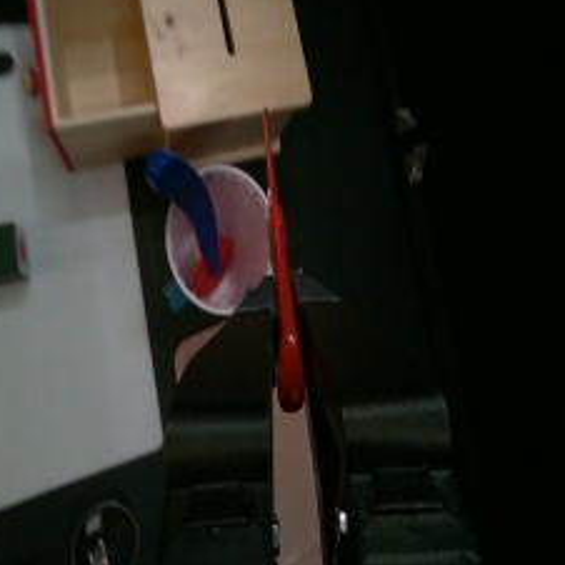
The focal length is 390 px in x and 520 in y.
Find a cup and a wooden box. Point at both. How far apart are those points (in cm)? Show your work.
Cup: pixel (238, 201), depth ≈ 39.2 cm
Wooden box: pixel (181, 46), depth ≈ 35.1 cm
Difference in the image plane ≈ 11.3 cm
Depth difference = 39.2 − 35.1 = 4.1 cm
Distance = √(difference in the image plane² + depth difference²) = √(11.3² + 4.1²) = 12.0 cm
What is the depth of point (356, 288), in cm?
49.8
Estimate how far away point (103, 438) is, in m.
0.39
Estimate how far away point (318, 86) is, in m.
0.51
